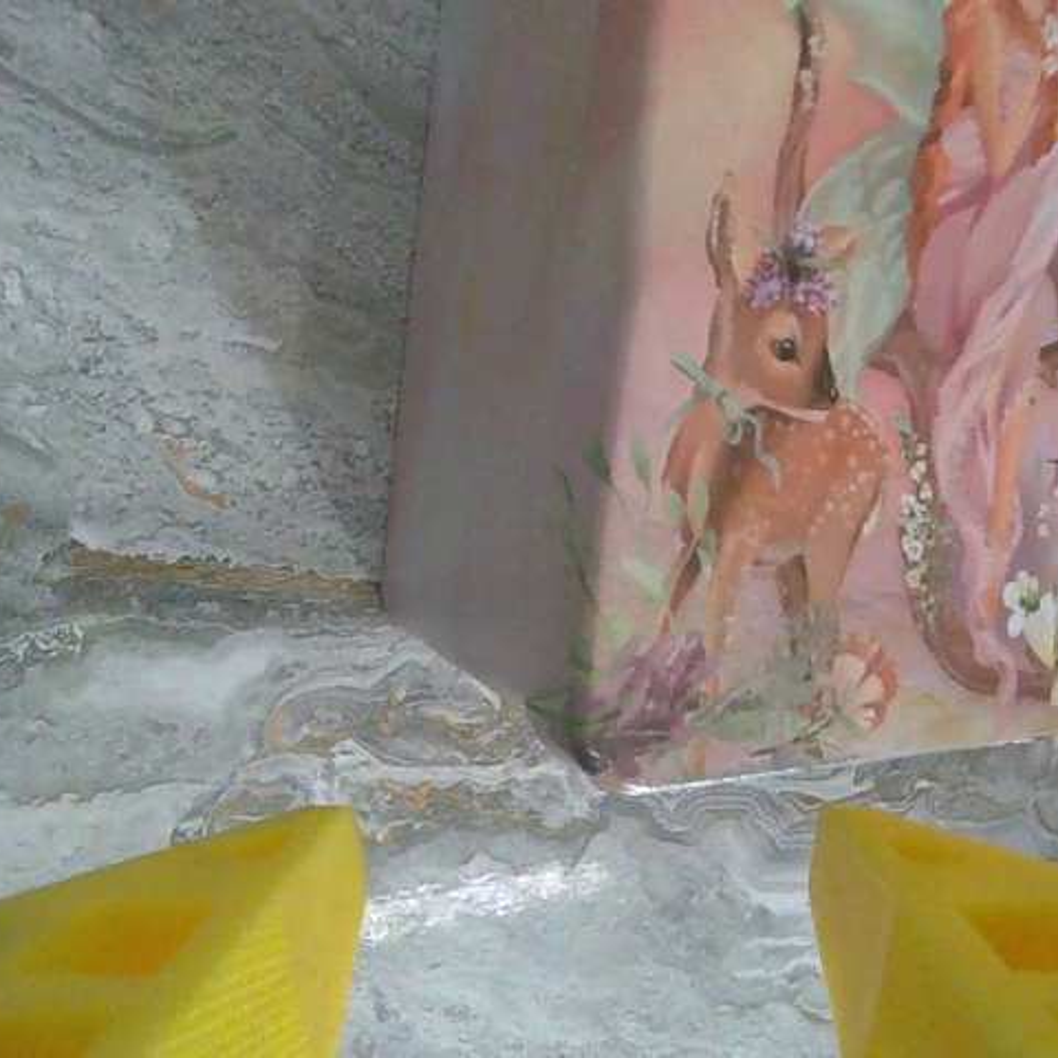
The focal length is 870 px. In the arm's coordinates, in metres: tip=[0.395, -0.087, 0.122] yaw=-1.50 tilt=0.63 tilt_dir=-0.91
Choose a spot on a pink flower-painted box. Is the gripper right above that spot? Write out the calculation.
Pink flower-painted box: at (836, 413)
Going straight down, the gripper lands at: (323, 646)
Offset right in the image ≈ 0.060 m
Offset up in the image ≈ 0.048 m
Image right, in the arm's axes = (cos(yaw), sin(yaw)) = (cos(-1.50), sin(-1.50)) = (0.071, -0.997)
Image up, in the arm's axes = (-sin(yaw), cos(yaw)) = (0.997, 0.071)
Move = offset right × image right + offset up × image up = 0.060 × (0.071, -0.997) + 0.048 × (0.997, 0.071) = (0.052, -0.056) m
Goal = tip + move = (0.395, -0.087) + (0.052, -0.056) = (0.447, -0.143) m
Length of the move = √(0.052² + (-0.056)²) = 0.076 m
Lined up (within 0.02 m)? 0.076 ≥ 0.02, so no
